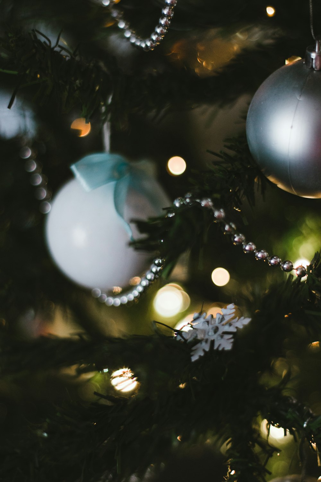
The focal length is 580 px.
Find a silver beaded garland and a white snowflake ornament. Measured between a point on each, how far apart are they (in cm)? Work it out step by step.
Silver beaded garland: at (238, 235), depth ≈ 31.5 cm
White snowflake ornament: at (212, 331), depth ≈ 31.8 cm
Difference across the image ≈ 5.4 cm
Depth difference = 31.8 − 31.5 = 0.3 cm
Straight-line distance = √(difference across the image² + depth difference²) = √(5.4² + 0.3²) = 5.4 cm
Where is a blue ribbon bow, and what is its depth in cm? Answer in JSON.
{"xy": [121, 178], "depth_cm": 38.1}
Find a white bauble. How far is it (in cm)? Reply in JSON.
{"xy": [98, 234], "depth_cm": 37.6}
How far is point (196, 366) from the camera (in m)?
0.310
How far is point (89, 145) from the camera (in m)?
0.482
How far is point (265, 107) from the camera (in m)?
0.300
